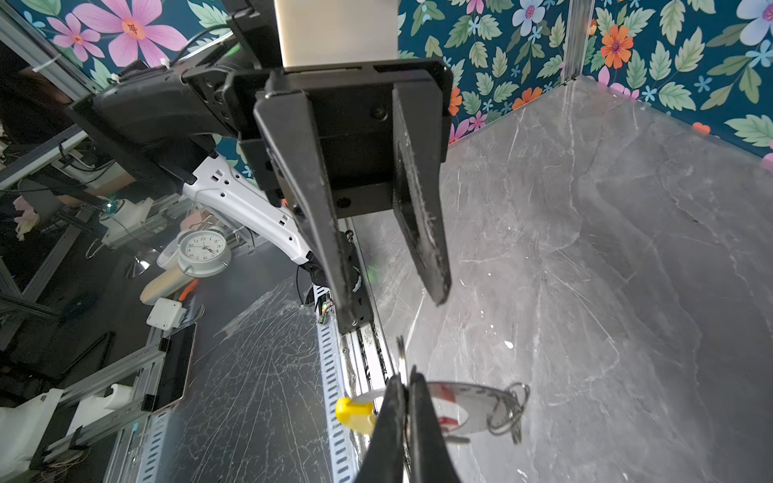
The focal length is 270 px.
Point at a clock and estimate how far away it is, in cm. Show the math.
Pixel: (205, 252)
Edge pixels: (197, 230), (208, 276)
Size in pixels = √((208 − 197)² + (276 − 230)²) = 47 px
Actual size ≈ 12.0 cm
Distance from the camera = focal length × actual size ÷ size in pixels = 270 × 12.0 ÷ 47 = 68.9 cm
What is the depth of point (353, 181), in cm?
14.2
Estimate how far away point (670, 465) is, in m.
0.31
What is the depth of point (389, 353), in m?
0.48
